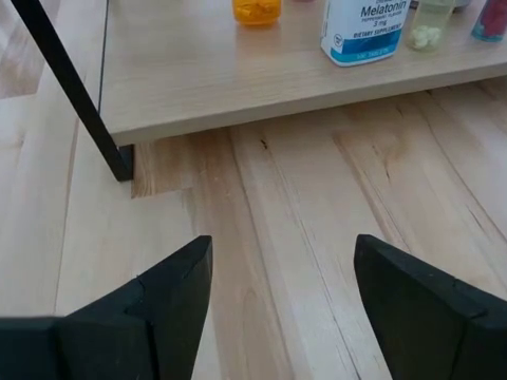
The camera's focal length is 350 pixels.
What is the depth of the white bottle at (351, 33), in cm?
23.3
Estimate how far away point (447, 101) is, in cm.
29.2
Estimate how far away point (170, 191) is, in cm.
24.4
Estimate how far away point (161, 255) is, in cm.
21.4
